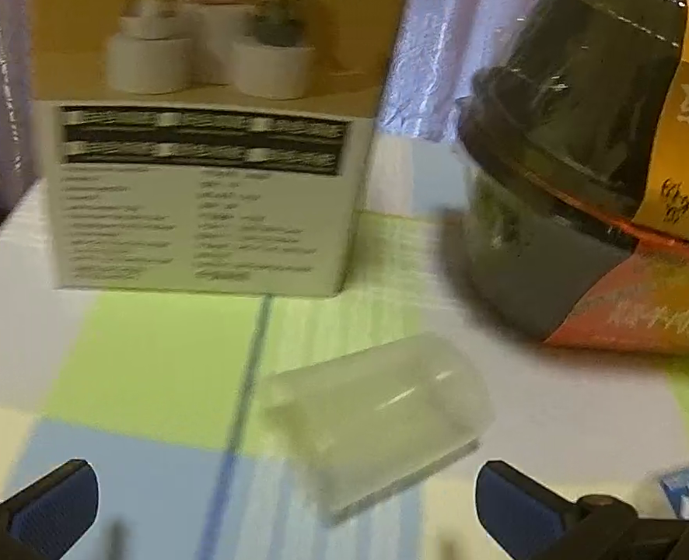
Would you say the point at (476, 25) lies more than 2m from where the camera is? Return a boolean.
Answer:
False
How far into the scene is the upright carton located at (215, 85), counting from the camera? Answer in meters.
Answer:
Roughly 0.193m
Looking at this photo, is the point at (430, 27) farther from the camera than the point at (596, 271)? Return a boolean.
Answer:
True
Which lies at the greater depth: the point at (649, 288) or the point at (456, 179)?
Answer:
The point at (456, 179)
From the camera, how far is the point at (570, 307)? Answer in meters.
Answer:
Roughly 0.245m
